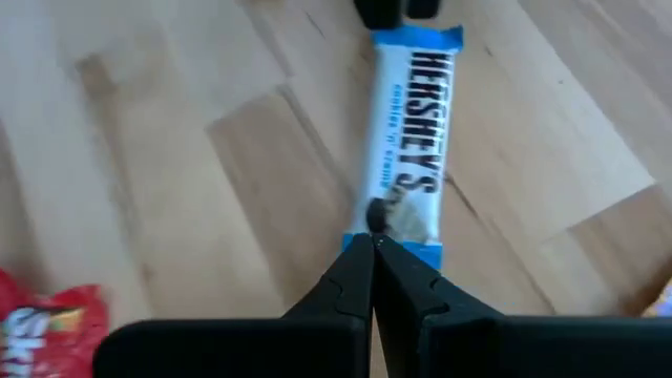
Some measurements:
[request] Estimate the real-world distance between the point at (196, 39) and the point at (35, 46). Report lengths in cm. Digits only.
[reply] 8.4
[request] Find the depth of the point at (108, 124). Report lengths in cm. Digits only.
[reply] 14.9
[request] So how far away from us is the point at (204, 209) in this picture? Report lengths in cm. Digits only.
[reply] 13.5
